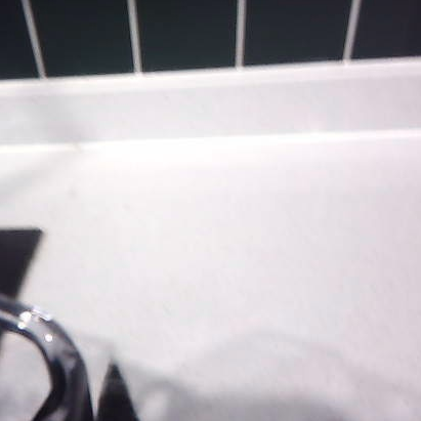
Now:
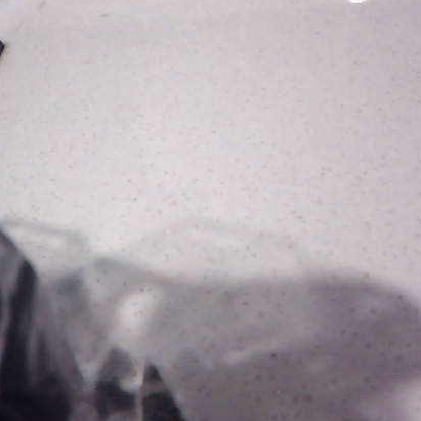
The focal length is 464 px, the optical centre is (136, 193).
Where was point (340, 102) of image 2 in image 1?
[334, 310]
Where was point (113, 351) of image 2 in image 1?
out of view
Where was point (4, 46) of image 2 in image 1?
[43, 234]
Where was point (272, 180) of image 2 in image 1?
[290, 386]
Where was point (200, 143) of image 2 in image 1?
[225, 345]
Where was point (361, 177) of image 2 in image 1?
[360, 386]
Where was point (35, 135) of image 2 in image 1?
[80, 329]
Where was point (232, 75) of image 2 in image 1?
[242, 275]
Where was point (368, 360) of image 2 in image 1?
out of view
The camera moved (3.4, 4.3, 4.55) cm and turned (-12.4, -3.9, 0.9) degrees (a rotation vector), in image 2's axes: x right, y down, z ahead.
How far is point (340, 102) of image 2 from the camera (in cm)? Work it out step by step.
Same point in image 1: (334, 310)
Lens distortion: small
Corrected for the turn = (334, 310) rotated by (12.4, 3.9, -0.9) degrees = (367, 206)
Disparity in y = 206 − 102 = 104 px
Pixels from centre = 206 − 193 = 13 px
Depth = (focal length × move down − pixels from centre × move ahead) ÷ disparity = (464 × 4.3 − 13 × 4.55) ÷ 104 = (1995.2 − 59.15) ÷ 104 = 1936.05 ÷ 104 = 18.6 cm
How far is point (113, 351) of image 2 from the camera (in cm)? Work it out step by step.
Same point in image 1: out of view, so can't triangulate
Depth by eye ≈ 13.7 cm
